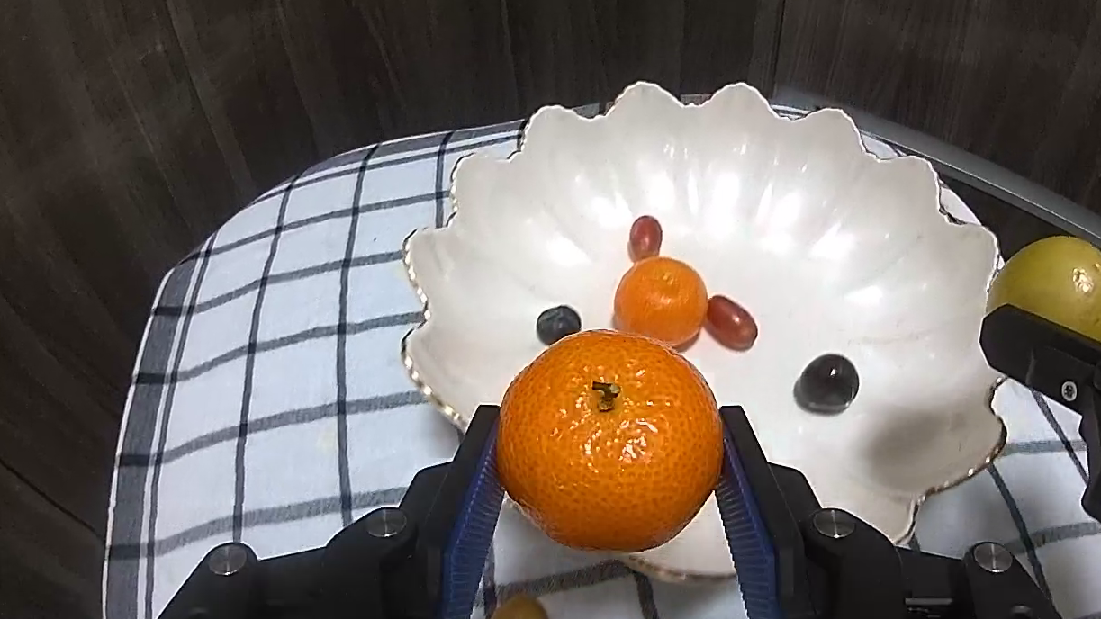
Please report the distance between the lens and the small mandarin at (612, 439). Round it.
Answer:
Depth: 0.09 m.
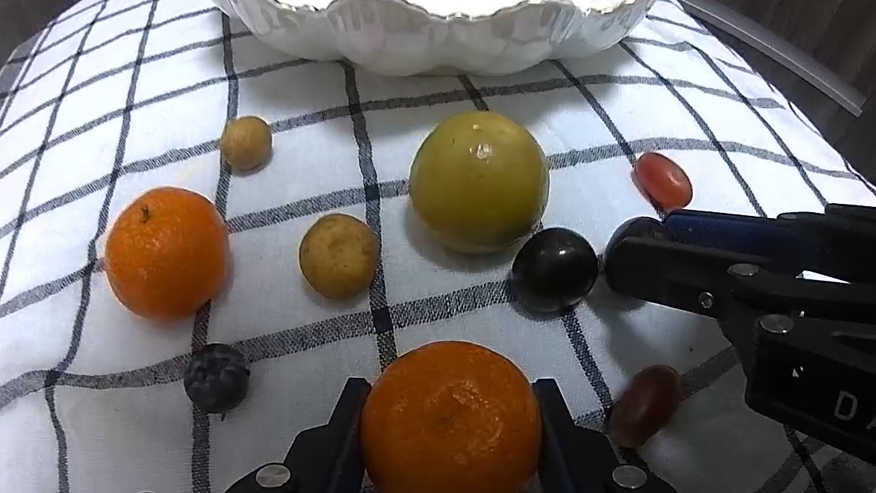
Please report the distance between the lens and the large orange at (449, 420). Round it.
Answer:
Depth: 0.09 m.
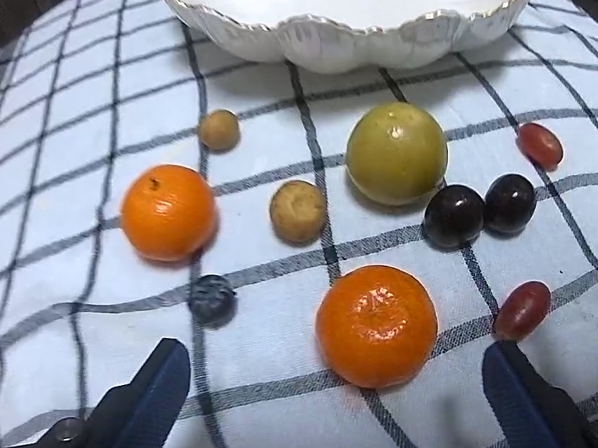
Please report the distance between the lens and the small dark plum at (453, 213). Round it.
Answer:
Depth: 0.18 m.
